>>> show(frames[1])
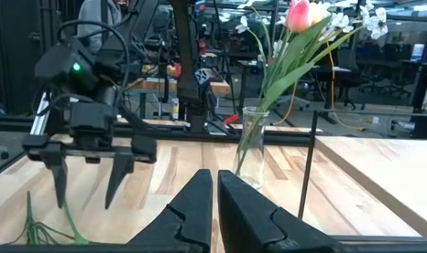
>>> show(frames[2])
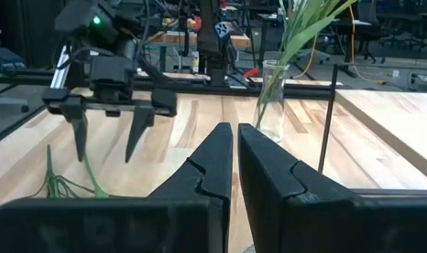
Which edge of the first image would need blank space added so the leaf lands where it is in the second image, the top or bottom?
bottom
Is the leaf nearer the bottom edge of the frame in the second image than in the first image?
no
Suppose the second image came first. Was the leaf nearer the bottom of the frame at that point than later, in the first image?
no
